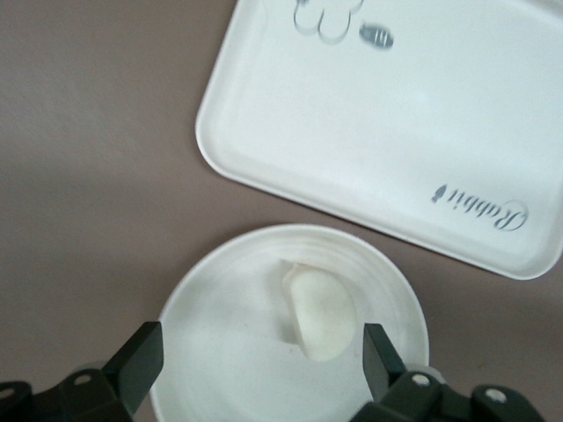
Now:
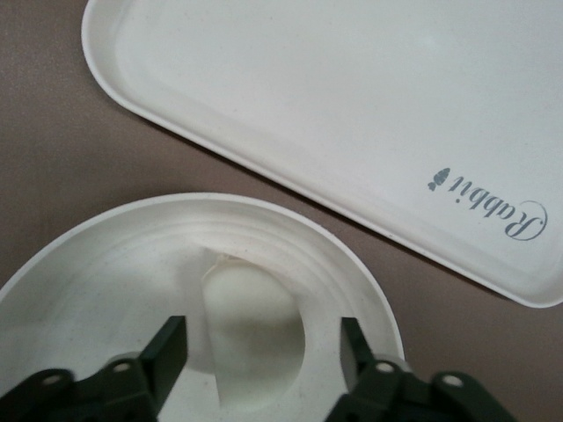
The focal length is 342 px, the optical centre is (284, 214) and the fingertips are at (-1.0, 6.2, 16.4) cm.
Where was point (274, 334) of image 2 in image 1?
[336, 311]
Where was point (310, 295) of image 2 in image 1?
[355, 285]
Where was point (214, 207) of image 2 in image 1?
[288, 234]
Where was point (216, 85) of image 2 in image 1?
[278, 152]
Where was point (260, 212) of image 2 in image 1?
[316, 233]
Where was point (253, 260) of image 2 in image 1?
[314, 264]
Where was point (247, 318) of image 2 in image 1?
[319, 302]
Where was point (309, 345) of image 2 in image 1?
[359, 319]
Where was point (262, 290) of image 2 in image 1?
[326, 284]
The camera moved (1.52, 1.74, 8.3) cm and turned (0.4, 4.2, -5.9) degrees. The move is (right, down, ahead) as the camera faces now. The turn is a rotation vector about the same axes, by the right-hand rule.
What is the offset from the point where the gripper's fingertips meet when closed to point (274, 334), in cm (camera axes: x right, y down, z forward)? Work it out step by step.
Same point in image 1: (336, 311)
Lens distortion: small
Without the rotation = (336, 311) rotated by (-0.4, -4.2, 5.9) degrees = (300, 316)
Disparity in x = 300 - 274 = 26 px
Pixels from centre = 300 - 284 = 16 px
Depth = (focal length · move right - pixels from centre · move ahead) / disparity = (342 · 1.52 - 16 · 8.3) / 26 = (519.84 - 132.8) / 26 = 387.04 / 26 = 14.9 cm
Right of the camera = (x - centre x) · depth / focal length = (274 - 284) · 14.9 / 342 = -0.4 cm
Down from the camera = (y - centre y) · depth / focal length = (334 - 214) · 14.9 / 342 = 5.2 cm
Offset = (right, down, depth) - fingertips = (-0.4, 5.2, 14.9) - (-1.0, 6.2, 16.4) = (0.6, -1.0, -1.5) cm
Between the fingers? maybe
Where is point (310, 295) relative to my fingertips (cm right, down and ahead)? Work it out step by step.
Same point in image 1: (355, 285)
Lens distortion: small, but the parallax is too slight for a reliable depth
Depth by eye ≈ 17.1 cm
Right of the camera = (x - centre x) · depth / focal length = (310 - 284) · 17.1 / 342 = 1.3 cm
Down from the camera = (y - centre y) · depth / focal length = (295 - 214) · 17.1 / 342 = 4.1 cm
Offset = (right, down, depth) - fingertips = (1.3, 4.1, 17.1) - (-1.0, 6.2, 16.4) = (2.3, -2.1, 0.7) cm
Between the fingers? no
